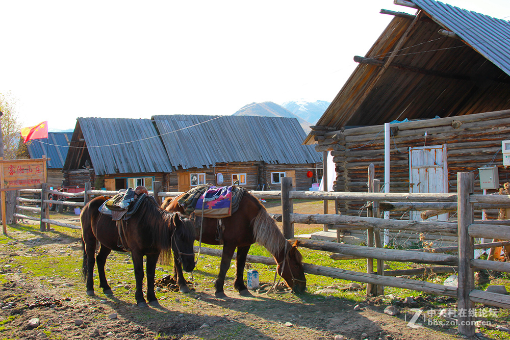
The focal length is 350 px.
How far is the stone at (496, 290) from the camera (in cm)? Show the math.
Opposite edges: (485, 289), (506, 292)
Physical size ≈ 25.7 cm
Size in pixels = √((506 − 485)² + (292 − 289)²) = 21 px
Depth = focal length × physical size / size in pixels = 350 × 25.7 / 21 = 428.3 cm
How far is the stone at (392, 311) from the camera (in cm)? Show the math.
Opposite edges: (384, 308), (399, 313)
Physical size ≈ 17.9 cm
Size in pixels = √((399 − 384)² + (313 − 308)²) = 16 px
Depth = focal length × physical size / size in pixels = 350 × 17.9 / 16 = 391.6 cm
